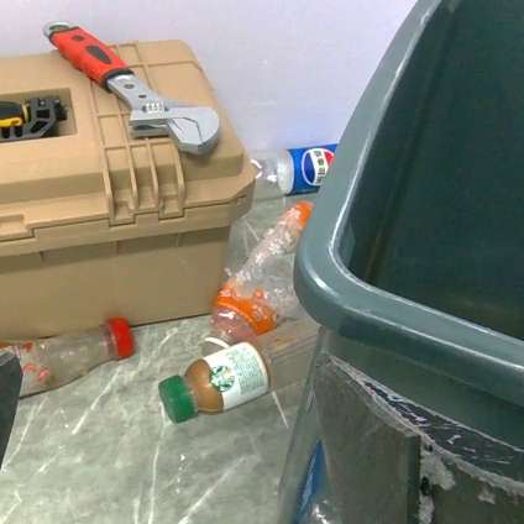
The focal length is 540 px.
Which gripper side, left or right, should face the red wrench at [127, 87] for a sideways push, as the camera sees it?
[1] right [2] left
2

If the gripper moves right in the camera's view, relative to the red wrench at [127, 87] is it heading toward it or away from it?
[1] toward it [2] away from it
2

